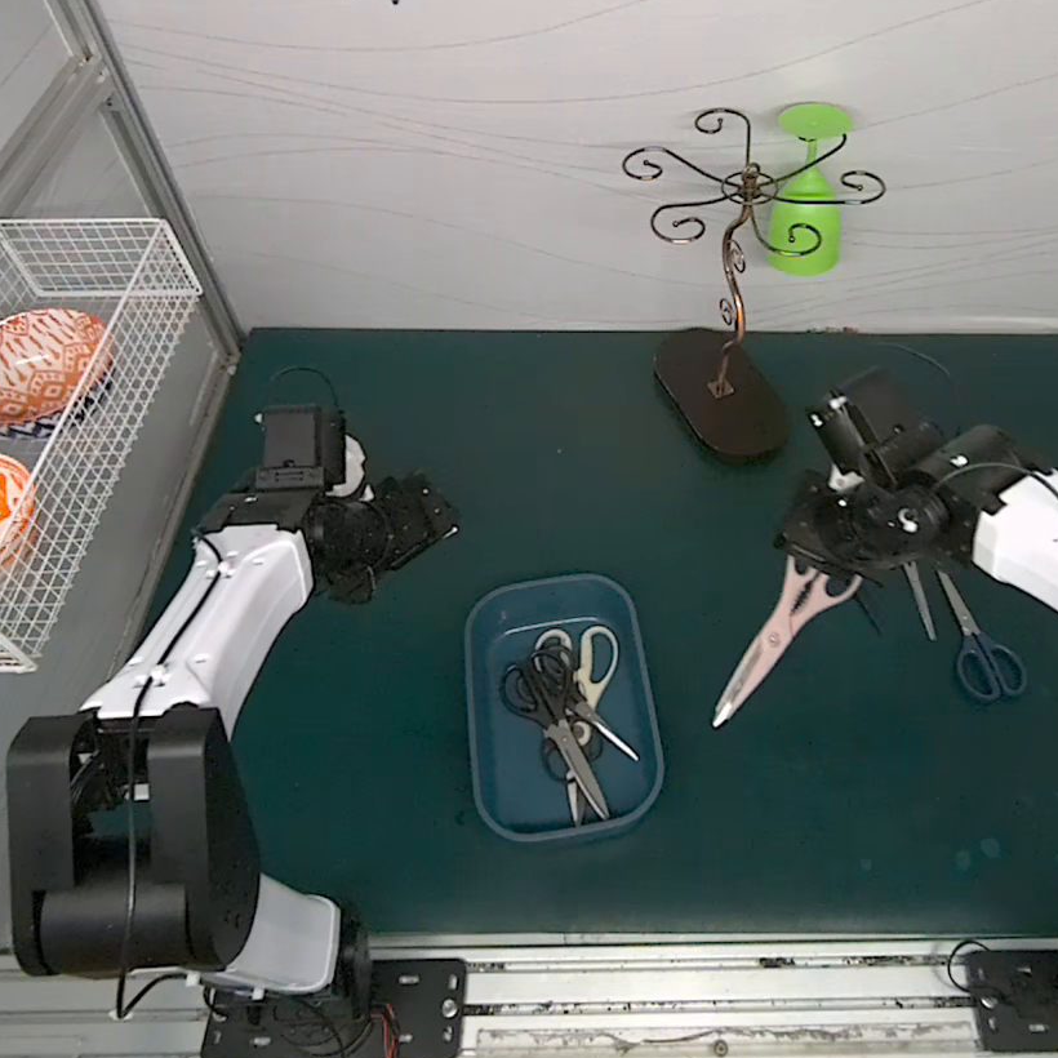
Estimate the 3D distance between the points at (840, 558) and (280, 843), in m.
0.443
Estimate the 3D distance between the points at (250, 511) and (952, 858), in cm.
65.4
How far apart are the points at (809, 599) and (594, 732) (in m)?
0.241
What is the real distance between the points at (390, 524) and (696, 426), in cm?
43.2
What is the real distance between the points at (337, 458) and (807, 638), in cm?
42.7
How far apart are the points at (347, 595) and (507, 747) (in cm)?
21.6
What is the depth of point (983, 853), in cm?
83.3
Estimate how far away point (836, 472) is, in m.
0.678
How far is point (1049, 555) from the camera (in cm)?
54.1
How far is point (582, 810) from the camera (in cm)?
84.5
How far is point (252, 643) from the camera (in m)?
0.547
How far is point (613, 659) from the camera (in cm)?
93.6
